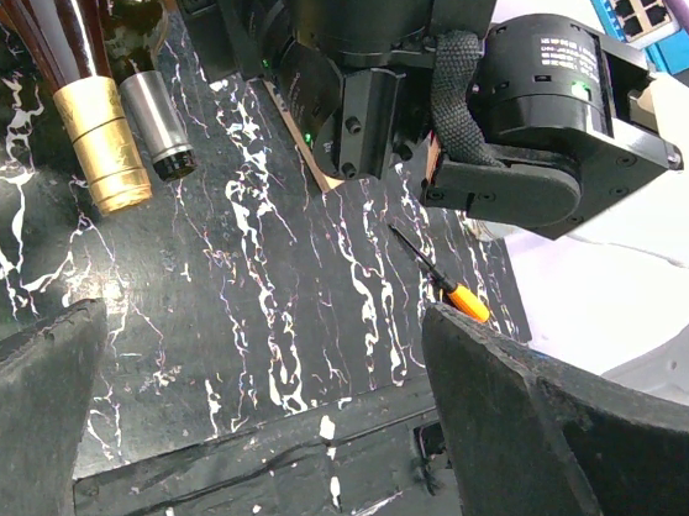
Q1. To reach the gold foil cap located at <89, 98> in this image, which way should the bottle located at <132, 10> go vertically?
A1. down

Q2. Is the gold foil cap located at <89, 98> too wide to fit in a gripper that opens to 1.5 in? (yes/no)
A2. No

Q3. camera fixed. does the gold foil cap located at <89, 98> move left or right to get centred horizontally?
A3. right

